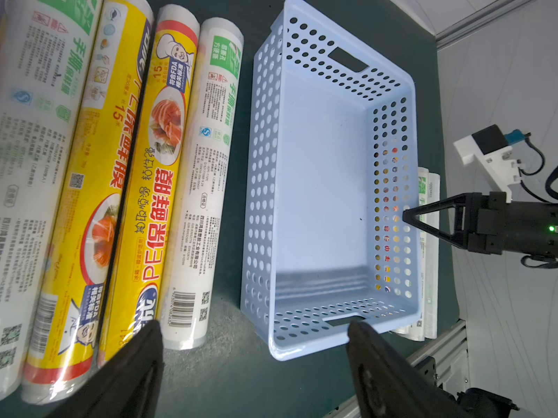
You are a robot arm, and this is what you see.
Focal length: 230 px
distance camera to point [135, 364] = 7 cm
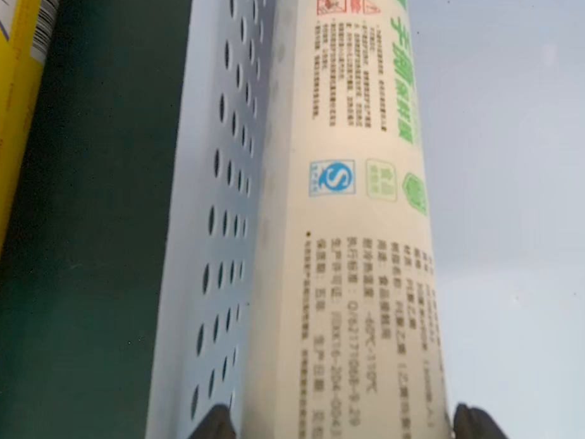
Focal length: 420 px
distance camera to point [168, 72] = 19 cm
